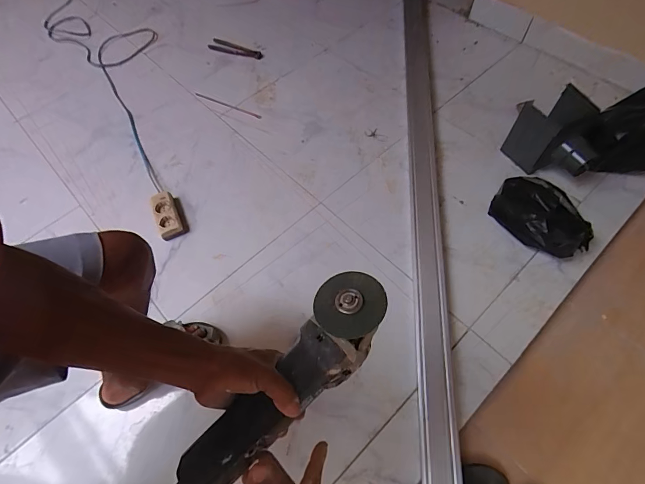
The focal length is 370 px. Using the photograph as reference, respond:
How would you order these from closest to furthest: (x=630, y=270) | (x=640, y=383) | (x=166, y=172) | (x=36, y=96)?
(x=640, y=383) → (x=630, y=270) → (x=166, y=172) → (x=36, y=96)

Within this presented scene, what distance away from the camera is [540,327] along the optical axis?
0.811 meters

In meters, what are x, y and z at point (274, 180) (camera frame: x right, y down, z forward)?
(-0.139, -0.178, 1.062)

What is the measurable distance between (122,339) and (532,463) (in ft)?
2.559

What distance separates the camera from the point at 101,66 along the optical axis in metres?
1.276

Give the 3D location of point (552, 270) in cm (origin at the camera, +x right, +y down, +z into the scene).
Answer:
(53.7, 6.7, 85.4)

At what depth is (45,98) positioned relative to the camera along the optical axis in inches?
49.77

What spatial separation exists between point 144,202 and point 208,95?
43.8 cm

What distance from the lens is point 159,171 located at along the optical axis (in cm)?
110.2

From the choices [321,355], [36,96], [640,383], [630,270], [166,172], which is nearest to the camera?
[321,355]

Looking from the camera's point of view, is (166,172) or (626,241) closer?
(626,241)

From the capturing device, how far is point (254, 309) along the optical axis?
879mm

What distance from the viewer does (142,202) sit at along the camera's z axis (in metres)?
1.001

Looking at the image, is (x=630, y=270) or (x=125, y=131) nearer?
(x=630, y=270)

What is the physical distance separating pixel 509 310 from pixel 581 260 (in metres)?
0.214

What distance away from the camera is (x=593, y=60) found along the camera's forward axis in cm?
110.6

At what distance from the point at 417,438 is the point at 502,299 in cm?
36.1

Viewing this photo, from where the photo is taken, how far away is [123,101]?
4.039ft

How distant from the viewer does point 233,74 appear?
1.276 metres

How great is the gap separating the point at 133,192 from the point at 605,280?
1.234 m

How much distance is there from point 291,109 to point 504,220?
0.717 meters

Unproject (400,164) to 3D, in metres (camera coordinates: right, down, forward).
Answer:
(0.219, -0.218, 1.027)
